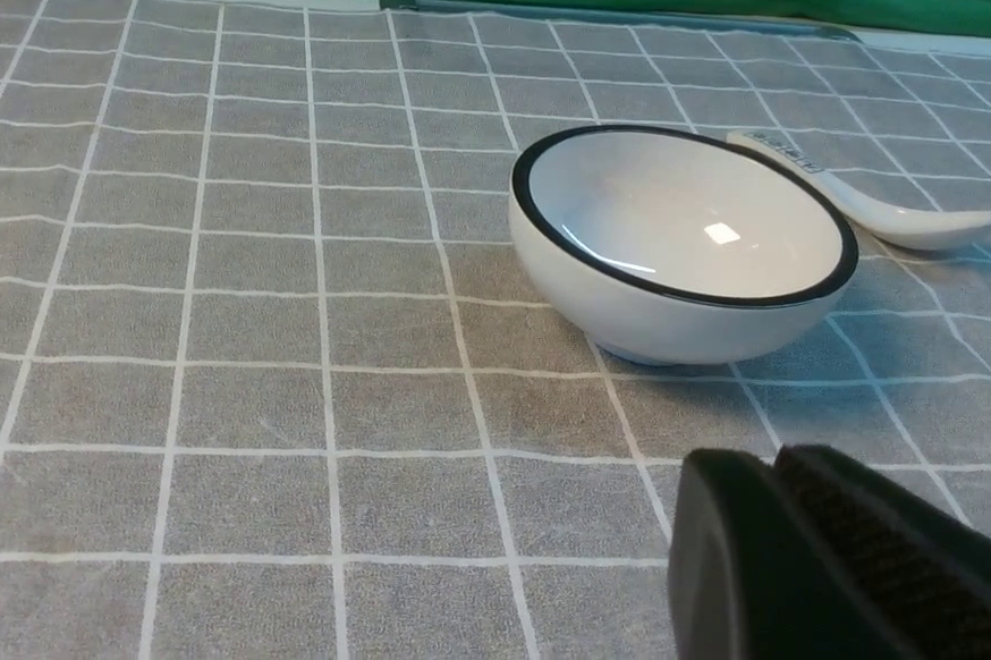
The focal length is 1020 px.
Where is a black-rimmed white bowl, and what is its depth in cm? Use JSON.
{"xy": [684, 242], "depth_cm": 37.4}
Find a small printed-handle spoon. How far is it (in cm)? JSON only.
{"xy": [881, 211], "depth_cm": 43.8}
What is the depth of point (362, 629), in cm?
25.6
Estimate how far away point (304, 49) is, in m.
0.538
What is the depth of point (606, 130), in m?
0.382
